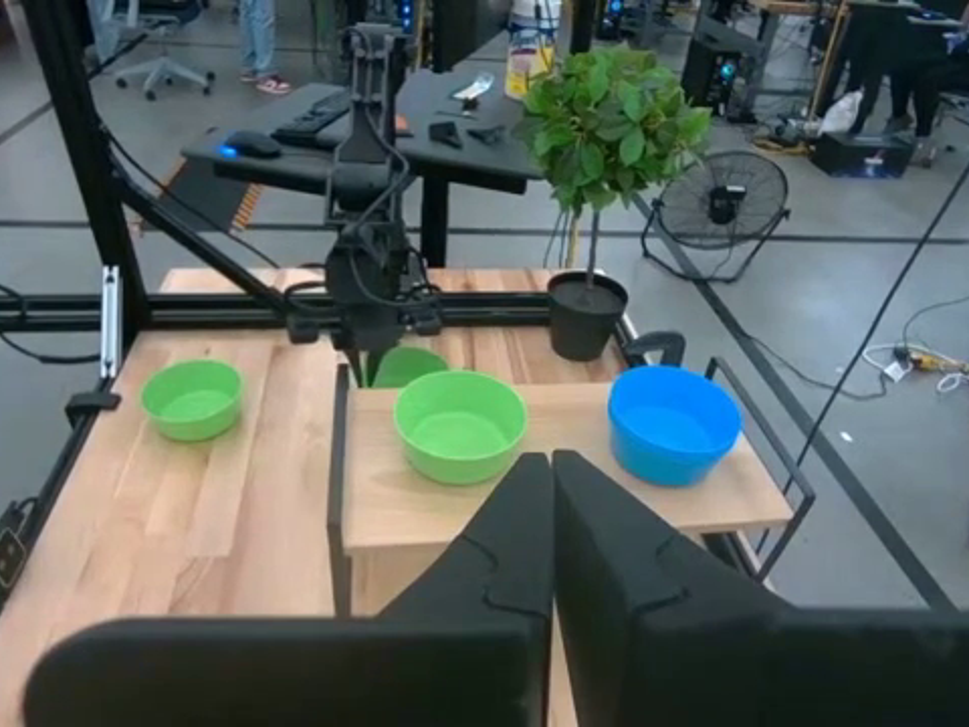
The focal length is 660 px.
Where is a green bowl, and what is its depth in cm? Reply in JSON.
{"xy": [461, 410], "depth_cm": 63.1}
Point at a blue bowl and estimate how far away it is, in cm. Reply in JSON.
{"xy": [671, 410], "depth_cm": 63.1}
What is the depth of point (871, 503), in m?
1.93
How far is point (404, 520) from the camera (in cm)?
53.9
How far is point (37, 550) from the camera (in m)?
0.65
